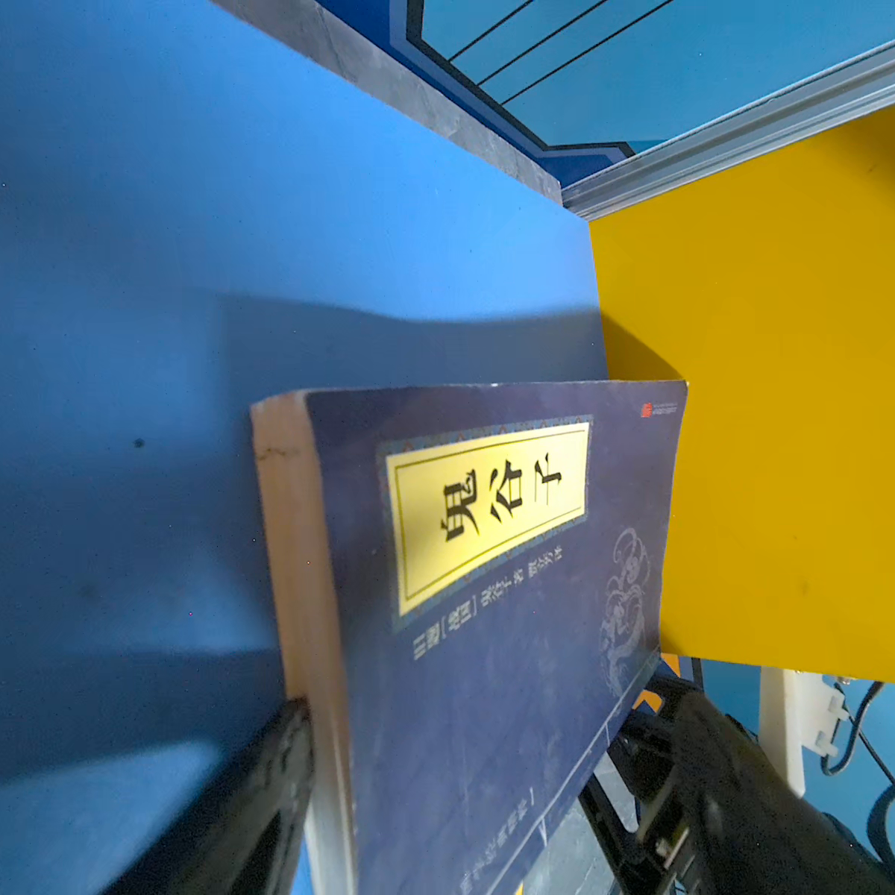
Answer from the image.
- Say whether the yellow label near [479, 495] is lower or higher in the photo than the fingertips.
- higher
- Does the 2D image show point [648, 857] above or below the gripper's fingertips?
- below
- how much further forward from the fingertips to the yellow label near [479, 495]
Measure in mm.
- 37 mm
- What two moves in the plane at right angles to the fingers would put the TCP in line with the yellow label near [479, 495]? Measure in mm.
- 3 mm to the left and 25 mm up
